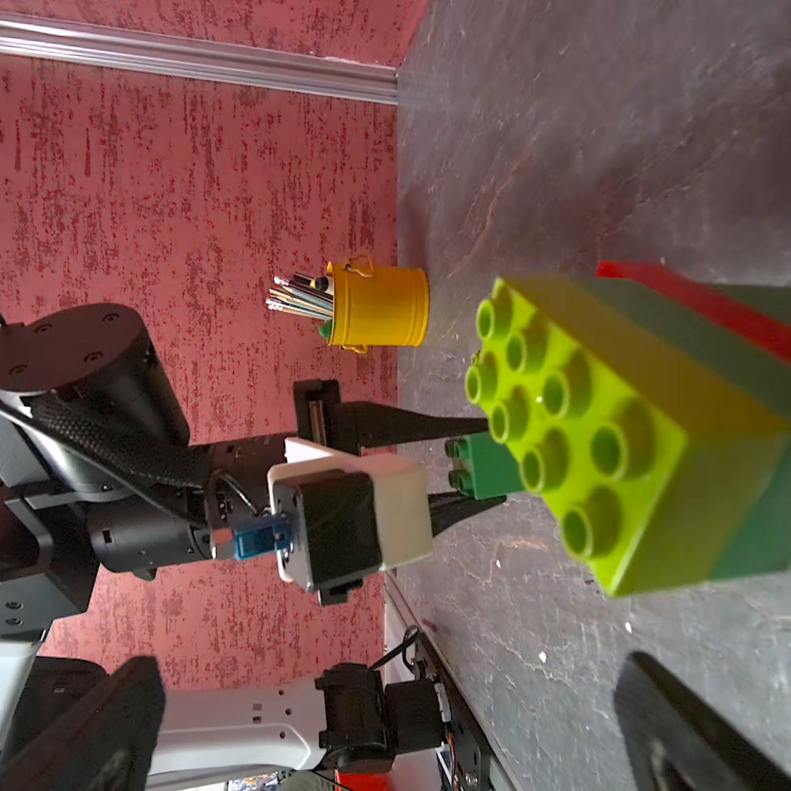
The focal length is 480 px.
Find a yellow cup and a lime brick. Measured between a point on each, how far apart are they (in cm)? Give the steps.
Yellow cup: at (378, 296), depth ≈ 55.4 cm
Lime brick: at (647, 449), depth ≈ 7.0 cm
Offset across the image ≈ 14.1 cm
Depth offset = 55.4 − 7.0 = 48.4 cm
Straight-line distance = √(offset across the image² + depth offset²) = √(14.1² + 48.4²) = 50.4 cm
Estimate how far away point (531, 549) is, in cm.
35.8
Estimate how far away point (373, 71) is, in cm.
73.2
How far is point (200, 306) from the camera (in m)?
0.725
